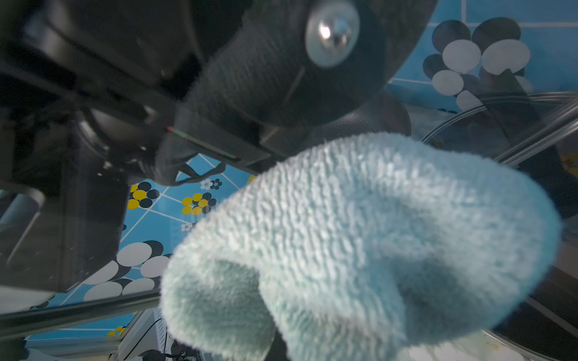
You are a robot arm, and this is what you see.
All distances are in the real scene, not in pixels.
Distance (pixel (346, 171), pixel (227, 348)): 74 mm
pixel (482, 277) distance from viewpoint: 53 mm
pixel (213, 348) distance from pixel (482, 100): 500 mm
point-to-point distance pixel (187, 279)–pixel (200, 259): 9 mm
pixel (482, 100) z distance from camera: 364 mm
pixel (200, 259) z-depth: 63 mm
